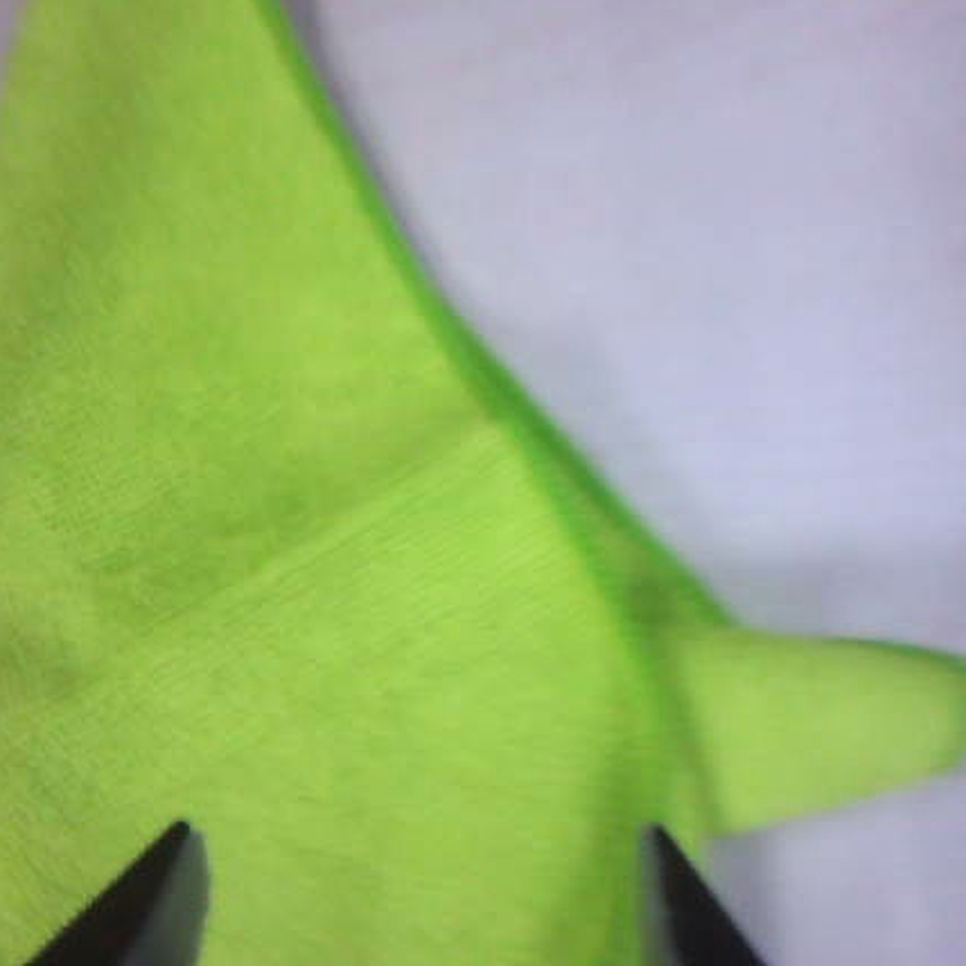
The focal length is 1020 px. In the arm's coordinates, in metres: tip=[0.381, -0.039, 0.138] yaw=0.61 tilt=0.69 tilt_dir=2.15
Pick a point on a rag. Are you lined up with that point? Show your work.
Rag: pixel (226, 630)
Where the gripper would land, going straight down: (448, 733)
Gap right in the picture ≈ -0.040 m
Gap up in the picture ≈ 0.017 m
Picture right, in the arm's axes = (cos(yaw), sin(yaw)) = (cos(0.61), sin(0.61)) = (0.820, 0.573)
Picture up, in the arm's axes = (-sin(yaw), cos(yaw)) = (-0.573, 0.820)
Move = gap right × picture right + gap up × picture up = -0.040 × (0.820, 0.573) + 0.017 × (-0.573, 0.820) = (-0.043, -0.009) m
Target = tip + move = (0.381, -0.039) + (-0.043, -0.009) = (0.338, -0.048) m
Length of the move = √((-0.043)² + (-0.009)²) = 0.044 m
Lined up (within 0.02 m)? 0.044 ≥ 0.02, so no
